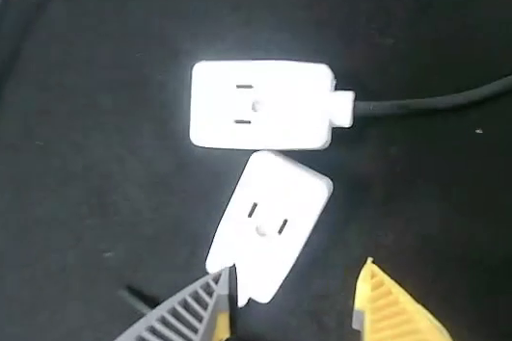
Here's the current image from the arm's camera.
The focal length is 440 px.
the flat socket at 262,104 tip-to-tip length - 5.9 cm
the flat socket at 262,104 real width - 3.1 cm
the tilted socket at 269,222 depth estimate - 15.3 cm
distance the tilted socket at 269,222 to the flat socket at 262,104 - 4.2 cm
